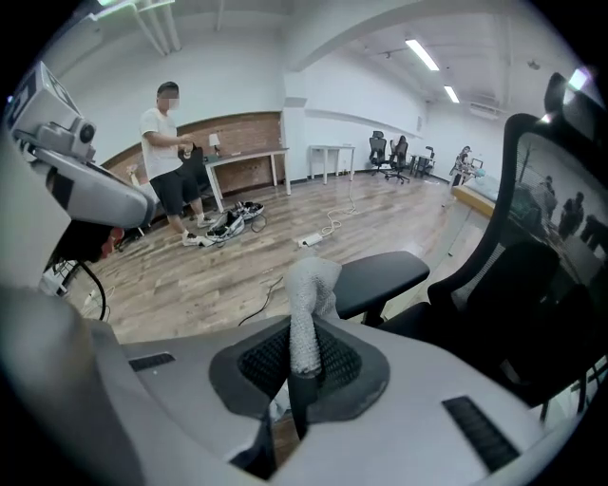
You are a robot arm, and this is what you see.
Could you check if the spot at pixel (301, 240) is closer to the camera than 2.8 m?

Yes

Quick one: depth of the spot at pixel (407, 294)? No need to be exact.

0.8 m

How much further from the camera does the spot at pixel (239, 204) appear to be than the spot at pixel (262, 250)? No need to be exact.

0.4 m

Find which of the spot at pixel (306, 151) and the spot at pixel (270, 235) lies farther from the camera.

The spot at pixel (306, 151)

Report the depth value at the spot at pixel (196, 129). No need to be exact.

1.6 m

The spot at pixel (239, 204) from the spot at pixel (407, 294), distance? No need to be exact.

1.9 m

